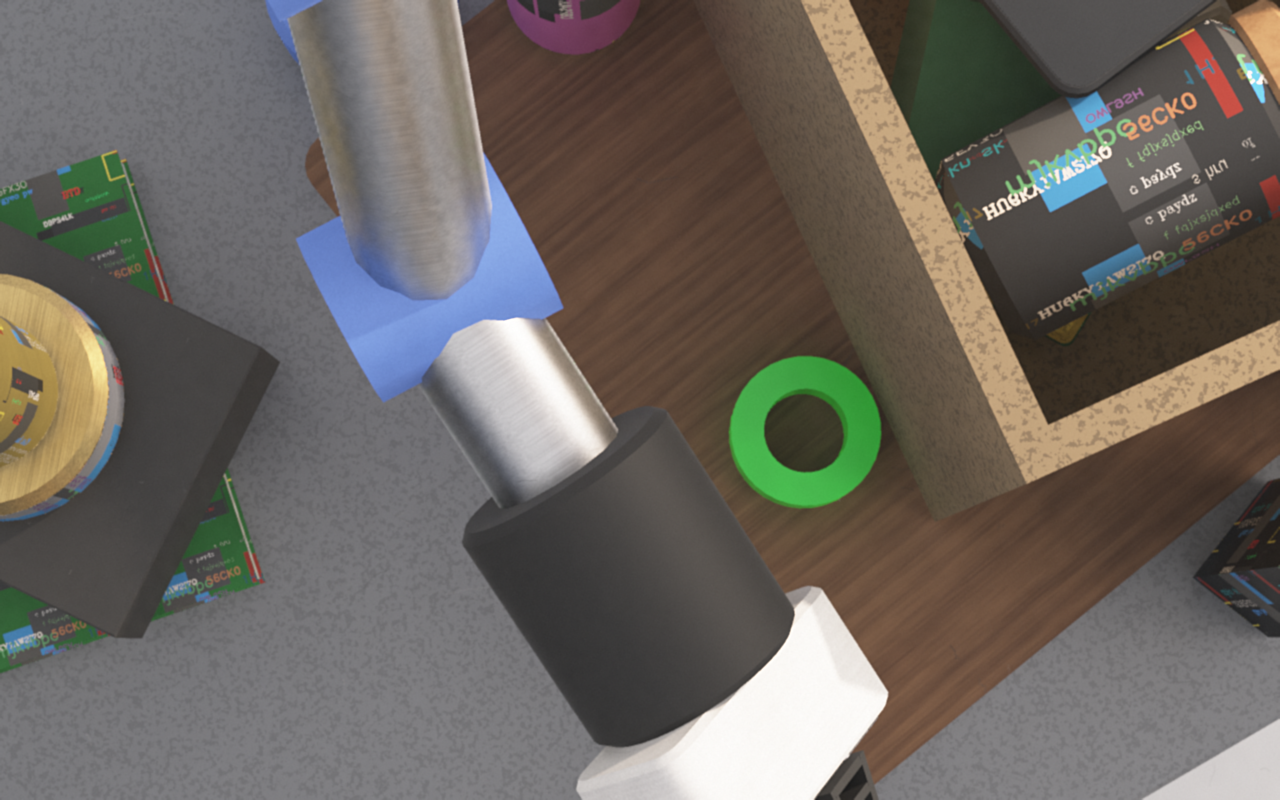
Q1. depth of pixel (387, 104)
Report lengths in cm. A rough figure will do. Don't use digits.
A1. Sixty-one centimetres.

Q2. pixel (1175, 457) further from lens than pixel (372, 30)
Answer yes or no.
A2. Yes.

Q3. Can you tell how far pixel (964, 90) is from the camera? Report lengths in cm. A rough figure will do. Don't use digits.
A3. Eighty-two centimetres.

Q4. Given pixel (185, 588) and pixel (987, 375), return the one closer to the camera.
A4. Pixel (987, 375).

